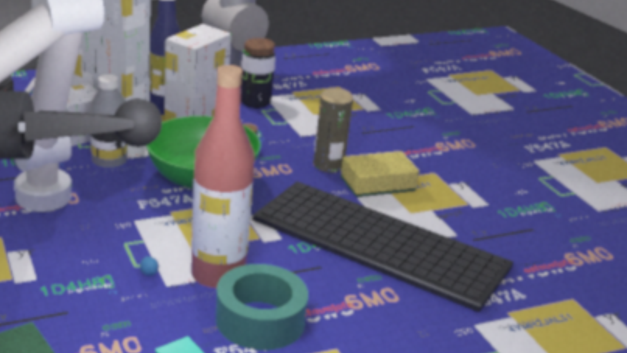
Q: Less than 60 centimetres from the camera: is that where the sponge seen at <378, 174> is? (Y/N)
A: N
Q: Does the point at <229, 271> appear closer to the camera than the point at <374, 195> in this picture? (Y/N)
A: Y
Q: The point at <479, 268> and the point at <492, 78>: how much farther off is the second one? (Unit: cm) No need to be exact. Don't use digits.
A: sixty-five centimetres
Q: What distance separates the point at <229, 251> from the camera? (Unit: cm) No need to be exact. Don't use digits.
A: one hundred eighteen centimetres
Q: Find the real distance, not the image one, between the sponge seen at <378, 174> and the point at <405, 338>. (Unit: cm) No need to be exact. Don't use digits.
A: thirty-five centimetres
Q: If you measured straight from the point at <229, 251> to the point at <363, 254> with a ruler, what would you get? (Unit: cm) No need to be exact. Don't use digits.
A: twenty-one centimetres
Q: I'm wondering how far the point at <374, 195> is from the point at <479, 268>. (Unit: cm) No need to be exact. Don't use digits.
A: twenty-four centimetres
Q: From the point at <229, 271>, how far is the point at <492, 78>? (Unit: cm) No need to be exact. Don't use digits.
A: ninety-six centimetres
